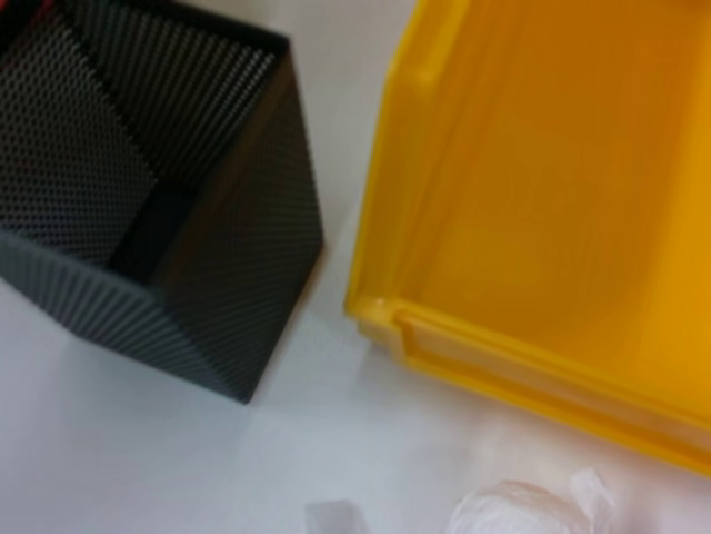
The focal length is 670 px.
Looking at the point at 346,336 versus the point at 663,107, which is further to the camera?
the point at 663,107

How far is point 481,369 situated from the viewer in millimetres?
202

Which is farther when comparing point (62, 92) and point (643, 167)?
point (643, 167)

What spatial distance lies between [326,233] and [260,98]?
0.365 ft

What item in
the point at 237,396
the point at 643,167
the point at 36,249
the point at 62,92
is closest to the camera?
the point at 36,249

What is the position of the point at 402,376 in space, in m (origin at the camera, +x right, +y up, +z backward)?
(0.014, -0.039, -0.241)

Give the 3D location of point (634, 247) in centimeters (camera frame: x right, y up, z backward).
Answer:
(10.4, 0.8, -26.0)

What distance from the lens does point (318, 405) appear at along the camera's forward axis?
237mm

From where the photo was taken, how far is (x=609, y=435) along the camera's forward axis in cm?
20.6

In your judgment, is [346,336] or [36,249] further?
[346,336]

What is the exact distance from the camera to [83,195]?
222 millimetres

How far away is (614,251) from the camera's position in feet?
0.850

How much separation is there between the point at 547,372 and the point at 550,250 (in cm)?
8.7

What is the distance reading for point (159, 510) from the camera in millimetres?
224

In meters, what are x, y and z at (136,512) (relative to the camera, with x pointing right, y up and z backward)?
(-0.075, -0.080, -0.224)

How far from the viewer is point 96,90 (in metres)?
0.211

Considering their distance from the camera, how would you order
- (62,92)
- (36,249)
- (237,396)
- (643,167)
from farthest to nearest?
(643,167), (237,396), (62,92), (36,249)

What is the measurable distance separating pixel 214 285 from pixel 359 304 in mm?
39

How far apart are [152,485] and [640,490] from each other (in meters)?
0.162

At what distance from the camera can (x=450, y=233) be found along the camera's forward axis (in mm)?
263

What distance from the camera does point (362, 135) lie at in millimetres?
284

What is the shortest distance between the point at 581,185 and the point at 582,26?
0.082m

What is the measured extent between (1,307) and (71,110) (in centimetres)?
9.2
